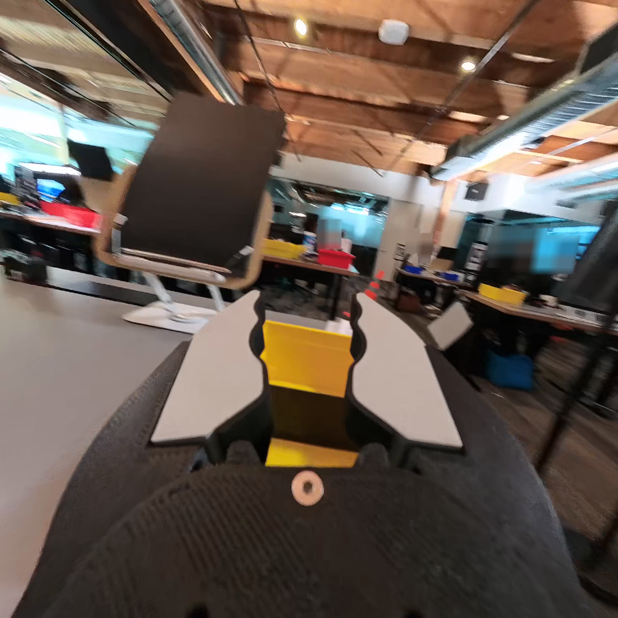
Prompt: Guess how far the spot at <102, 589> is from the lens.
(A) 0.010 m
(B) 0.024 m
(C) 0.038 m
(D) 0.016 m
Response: (C) 0.038 m

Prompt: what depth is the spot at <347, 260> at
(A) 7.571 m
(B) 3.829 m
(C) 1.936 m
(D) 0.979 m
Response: (C) 1.936 m

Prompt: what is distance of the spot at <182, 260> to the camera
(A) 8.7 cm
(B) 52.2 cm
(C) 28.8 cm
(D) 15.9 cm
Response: (B) 52.2 cm

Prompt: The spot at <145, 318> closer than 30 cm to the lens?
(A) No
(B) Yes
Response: (A) No

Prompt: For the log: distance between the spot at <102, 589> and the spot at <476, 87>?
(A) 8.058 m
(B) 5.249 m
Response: (B) 5.249 m

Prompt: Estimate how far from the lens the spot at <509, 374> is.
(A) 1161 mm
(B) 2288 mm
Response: (B) 2288 mm

